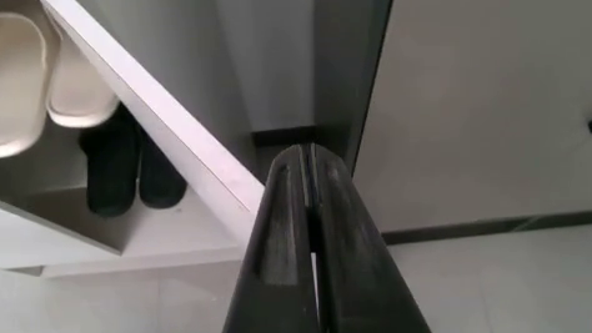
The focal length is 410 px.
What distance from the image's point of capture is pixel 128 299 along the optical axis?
0.99 metres

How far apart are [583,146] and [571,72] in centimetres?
20.3

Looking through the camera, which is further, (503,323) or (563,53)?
(503,323)

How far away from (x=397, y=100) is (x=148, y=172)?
0.46 m

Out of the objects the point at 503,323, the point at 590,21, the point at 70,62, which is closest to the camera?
the point at 590,21

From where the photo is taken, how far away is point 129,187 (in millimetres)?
666

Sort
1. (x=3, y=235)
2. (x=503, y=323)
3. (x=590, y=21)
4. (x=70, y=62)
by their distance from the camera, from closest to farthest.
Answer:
(x=590, y=21) < (x=70, y=62) < (x=3, y=235) < (x=503, y=323)

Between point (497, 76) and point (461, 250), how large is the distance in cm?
75.4

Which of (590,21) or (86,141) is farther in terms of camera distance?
(86,141)

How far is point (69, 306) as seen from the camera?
39.15 inches

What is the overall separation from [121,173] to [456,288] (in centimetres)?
79.5

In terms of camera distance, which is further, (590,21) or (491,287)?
(491,287)

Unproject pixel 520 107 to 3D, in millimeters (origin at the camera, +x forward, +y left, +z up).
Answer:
(400, -213, 56)

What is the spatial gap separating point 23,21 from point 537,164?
26.29 inches

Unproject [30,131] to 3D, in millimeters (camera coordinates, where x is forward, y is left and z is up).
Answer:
(449, 304, 40)

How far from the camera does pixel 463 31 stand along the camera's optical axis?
0.950 feet

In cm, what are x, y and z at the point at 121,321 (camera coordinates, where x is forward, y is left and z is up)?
(97.9, 43.7, -38.6)

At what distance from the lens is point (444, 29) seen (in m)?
0.28

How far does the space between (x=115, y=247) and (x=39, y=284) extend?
336mm

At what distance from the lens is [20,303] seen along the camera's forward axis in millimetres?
1000

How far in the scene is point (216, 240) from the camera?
874mm

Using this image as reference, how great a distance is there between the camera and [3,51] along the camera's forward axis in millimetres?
459

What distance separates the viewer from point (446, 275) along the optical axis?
99.1 centimetres
